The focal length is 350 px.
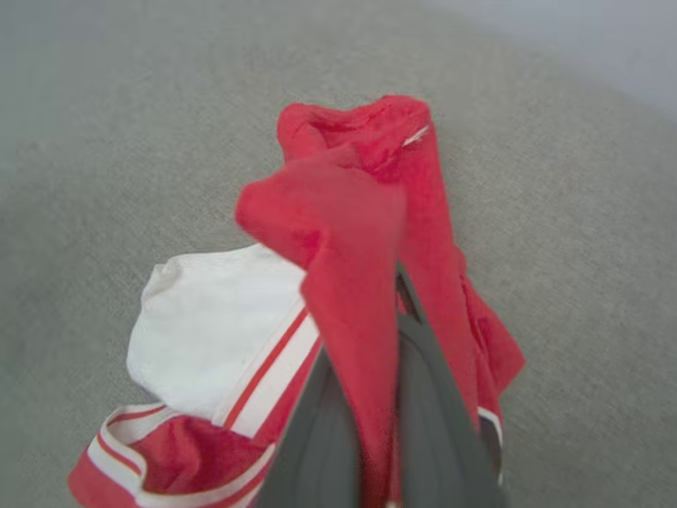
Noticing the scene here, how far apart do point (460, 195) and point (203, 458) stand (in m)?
0.20

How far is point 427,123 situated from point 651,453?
0.21m

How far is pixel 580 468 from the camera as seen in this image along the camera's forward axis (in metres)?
0.15

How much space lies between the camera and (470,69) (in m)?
0.27

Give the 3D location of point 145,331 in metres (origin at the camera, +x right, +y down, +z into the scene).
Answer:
(-0.098, 0.040, 0.185)

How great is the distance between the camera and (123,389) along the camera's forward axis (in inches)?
7.97

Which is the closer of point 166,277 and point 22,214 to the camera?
point 166,277

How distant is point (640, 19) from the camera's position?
0.31 m

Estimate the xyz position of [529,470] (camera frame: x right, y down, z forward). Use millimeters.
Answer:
(93, 106, 158)

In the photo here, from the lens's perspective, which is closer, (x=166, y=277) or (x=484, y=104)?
(x=166, y=277)

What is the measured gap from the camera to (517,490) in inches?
6.12

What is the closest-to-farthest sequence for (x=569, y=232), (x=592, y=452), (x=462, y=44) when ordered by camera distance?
(x=592, y=452)
(x=569, y=232)
(x=462, y=44)

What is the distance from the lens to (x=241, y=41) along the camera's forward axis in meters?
0.29

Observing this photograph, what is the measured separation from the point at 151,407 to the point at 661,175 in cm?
34.6

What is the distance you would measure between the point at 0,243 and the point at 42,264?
4.4cm

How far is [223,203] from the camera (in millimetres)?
231

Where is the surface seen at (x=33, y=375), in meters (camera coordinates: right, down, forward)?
(-0.181, 0.072, 0.217)

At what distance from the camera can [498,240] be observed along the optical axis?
20.1 cm

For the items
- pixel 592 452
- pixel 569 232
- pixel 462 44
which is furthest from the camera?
pixel 462 44

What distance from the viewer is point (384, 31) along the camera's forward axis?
291 millimetres

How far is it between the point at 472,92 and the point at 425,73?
1.59 inches

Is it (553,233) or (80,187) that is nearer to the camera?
(553,233)

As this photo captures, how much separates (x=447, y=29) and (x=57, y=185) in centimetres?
33.0
